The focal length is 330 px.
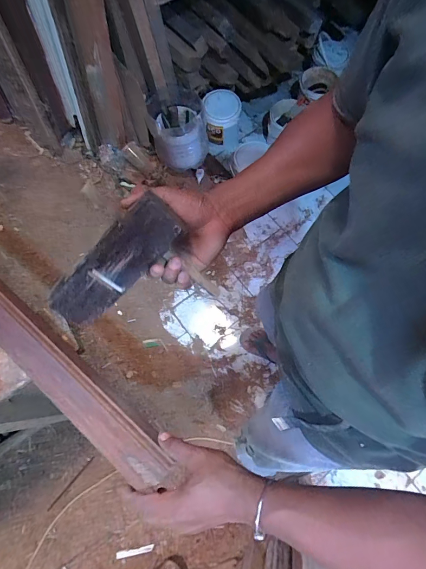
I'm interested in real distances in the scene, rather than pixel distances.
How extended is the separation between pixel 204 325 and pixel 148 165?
2.759ft

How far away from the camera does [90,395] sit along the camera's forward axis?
446 millimetres

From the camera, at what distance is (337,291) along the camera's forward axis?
0.298 metres

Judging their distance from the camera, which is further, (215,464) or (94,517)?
(94,517)

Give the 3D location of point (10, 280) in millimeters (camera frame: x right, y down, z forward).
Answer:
(-766, -19, 1283)

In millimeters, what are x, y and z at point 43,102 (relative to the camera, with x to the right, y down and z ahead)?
(-727, -784, 1409)

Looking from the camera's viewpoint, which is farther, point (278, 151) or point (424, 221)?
point (278, 151)

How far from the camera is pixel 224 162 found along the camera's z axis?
5.197 feet

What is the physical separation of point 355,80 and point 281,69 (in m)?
1.378

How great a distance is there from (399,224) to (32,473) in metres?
1.344

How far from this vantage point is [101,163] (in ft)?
5.132

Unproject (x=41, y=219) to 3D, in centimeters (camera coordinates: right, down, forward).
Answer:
(-74.1, -28.2, 144.9)

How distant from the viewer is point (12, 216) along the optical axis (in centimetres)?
141.1

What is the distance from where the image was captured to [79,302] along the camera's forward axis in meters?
0.410

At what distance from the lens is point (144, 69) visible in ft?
4.120

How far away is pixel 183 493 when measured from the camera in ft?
1.236

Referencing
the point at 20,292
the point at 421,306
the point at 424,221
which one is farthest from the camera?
the point at 20,292

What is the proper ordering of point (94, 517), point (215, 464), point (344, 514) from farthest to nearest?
point (94, 517) → point (215, 464) → point (344, 514)

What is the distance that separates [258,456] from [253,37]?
143.0 centimetres

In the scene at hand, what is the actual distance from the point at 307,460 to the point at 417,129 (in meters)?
0.528

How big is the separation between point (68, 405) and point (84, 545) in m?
0.974

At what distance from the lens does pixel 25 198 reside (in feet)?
4.778

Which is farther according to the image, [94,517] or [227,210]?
[94,517]
